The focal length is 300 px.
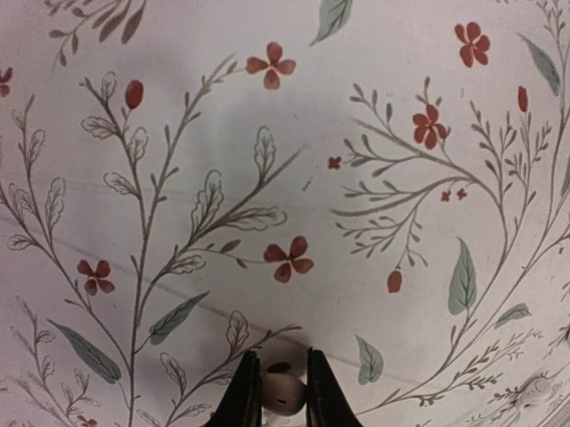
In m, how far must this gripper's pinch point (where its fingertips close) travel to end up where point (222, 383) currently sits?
0.025

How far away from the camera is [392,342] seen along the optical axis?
98 mm

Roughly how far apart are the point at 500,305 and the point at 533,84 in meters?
0.090

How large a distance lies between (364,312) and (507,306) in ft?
0.232

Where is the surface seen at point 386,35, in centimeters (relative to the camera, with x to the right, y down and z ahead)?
(3.0, -5.1, 7.5)

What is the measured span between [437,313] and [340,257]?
47mm

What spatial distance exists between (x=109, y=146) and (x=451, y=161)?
0.103m

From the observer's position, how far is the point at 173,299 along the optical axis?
87 millimetres

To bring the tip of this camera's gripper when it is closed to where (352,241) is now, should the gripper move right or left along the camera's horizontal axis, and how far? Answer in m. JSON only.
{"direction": "right", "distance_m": 0.020}

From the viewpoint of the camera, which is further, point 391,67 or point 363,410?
point 363,410

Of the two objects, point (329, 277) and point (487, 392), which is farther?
point (487, 392)

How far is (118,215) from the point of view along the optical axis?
0.263 feet

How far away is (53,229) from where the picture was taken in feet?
0.259

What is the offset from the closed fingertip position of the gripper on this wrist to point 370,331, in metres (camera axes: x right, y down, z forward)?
(0.030, -0.010, 0.003)

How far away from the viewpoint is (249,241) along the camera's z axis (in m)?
0.085

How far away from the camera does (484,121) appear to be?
8.3 cm

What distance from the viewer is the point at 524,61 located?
3.13 inches

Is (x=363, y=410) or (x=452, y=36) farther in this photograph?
(x=363, y=410)

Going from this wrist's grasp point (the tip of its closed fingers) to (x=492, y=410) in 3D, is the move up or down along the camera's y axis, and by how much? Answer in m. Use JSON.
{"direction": "down", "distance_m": 0.066}

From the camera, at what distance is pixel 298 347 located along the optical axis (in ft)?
0.312

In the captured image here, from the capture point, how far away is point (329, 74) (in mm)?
77

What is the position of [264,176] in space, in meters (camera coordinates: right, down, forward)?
(-0.005, -0.009, 0.082)

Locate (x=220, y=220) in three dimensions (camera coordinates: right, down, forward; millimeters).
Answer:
(-17, 3, 83)

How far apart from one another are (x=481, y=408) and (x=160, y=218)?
0.185 m

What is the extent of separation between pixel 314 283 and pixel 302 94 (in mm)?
55
